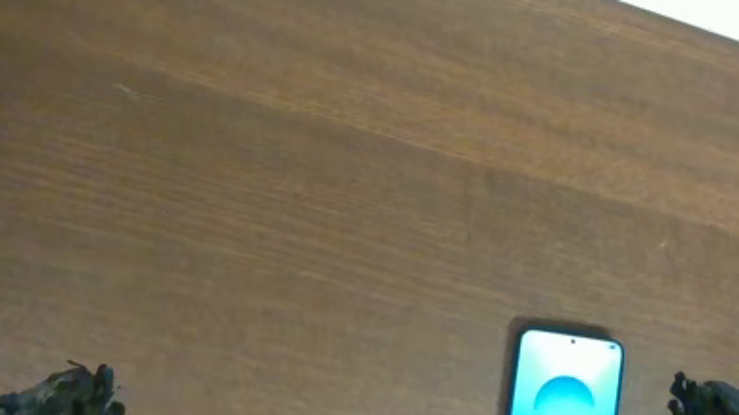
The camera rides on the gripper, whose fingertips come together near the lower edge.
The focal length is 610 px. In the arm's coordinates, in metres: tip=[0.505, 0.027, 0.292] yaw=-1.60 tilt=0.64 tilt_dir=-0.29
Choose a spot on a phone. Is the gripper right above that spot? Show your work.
Phone: at (568, 363)
Where the gripper would land: (314, 317)
Error right in the picture ≈ 0.170 m
Error up in the picture ≈ -0.029 m
Picture right, in the arm's axes = (cos(yaw), sin(yaw)) = (cos(-1.60), sin(-1.60)) = (-0.029, -1.000)
Picture up, in the arm's axes = (-sin(yaw), cos(yaw)) = (1.000, -0.029)
Move = error right × picture right + error up × picture up = 0.170 × (-0.029, -1.000) + (-0.029) × (1.000, -0.029) = (-0.034, -0.169) m
Target = tip + move = (0.505, 0.027) + (-0.034, -0.169) = (0.471, -0.142) m
Length of the move = √((-0.034)² + (-0.169)²) = 0.172 m
Lined up (within 0.02 m)? 0.172 ≥ 0.02, so no
